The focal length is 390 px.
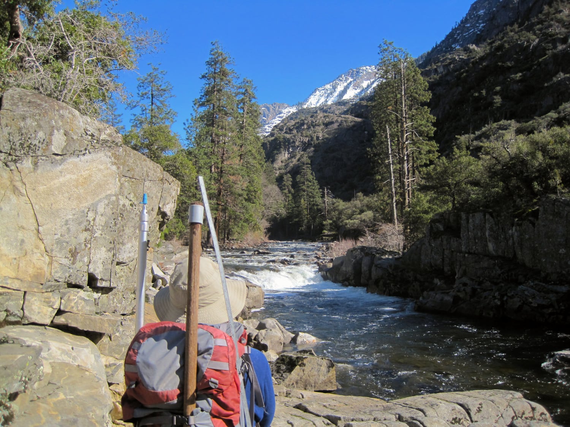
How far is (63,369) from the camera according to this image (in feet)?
10.5

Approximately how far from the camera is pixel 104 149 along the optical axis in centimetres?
453

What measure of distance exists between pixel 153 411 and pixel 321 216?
5593 centimetres

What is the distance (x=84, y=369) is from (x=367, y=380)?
472cm

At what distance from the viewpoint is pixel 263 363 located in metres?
2.03

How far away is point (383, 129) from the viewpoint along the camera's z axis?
85.8 feet

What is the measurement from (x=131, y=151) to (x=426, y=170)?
1634cm

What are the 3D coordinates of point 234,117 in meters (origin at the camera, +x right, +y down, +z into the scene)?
(-3.93, -7.42, 29.94)

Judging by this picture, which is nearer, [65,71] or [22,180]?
[22,180]

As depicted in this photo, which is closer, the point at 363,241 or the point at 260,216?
the point at 363,241

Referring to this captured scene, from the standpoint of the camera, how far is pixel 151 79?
83.4 ft

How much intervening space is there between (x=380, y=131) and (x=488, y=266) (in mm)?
16627

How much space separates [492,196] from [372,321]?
6.00 metres

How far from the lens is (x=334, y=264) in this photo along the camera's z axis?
718 inches

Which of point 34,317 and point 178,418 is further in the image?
point 34,317

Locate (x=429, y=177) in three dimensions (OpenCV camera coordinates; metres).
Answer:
(6.14, -1.55, 16.47)

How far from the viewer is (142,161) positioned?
198 inches

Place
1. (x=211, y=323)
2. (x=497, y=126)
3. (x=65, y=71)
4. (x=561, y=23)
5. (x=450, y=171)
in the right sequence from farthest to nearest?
(x=561, y=23), (x=497, y=126), (x=450, y=171), (x=65, y=71), (x=211, y=323)

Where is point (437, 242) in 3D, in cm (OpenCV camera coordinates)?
(548, 105, 1392)

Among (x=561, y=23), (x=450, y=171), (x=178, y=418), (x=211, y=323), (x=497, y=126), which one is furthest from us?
(x=561, y=23)

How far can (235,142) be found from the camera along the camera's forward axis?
29.8 metres

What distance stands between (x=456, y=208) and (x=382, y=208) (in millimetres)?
13506

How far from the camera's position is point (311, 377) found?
596 cm
